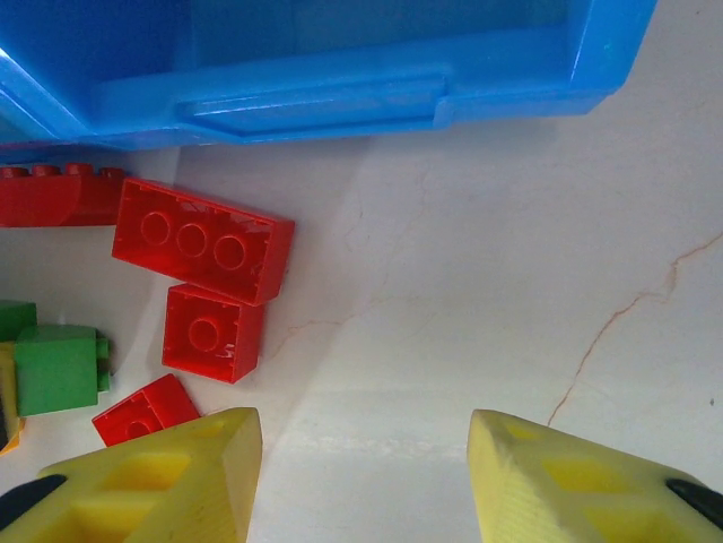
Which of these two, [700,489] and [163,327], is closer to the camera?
[700,489]

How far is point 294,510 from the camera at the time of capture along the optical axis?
193 mm

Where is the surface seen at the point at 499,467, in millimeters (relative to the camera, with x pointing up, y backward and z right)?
(-33, -75, 24)

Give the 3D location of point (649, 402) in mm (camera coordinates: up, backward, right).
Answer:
(-46, -154, 102)

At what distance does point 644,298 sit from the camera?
0.494 ft

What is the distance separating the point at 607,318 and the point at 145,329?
18.9cm

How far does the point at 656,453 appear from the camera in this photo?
15.5 cm

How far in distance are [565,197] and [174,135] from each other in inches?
5.12

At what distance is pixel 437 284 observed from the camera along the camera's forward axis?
0.167m

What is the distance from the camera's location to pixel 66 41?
0.389ft

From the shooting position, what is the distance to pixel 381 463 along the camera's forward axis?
181 mm

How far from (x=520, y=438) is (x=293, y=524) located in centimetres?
15.3

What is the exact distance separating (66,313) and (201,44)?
138mm

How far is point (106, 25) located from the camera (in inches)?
5.22

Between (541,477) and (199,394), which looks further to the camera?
(199,394)

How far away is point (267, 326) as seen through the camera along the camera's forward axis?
18.5cm

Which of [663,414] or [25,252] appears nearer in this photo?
[663,414]

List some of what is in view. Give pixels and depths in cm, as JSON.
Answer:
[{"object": "red bricks", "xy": [203, 240], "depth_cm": 16.4}]
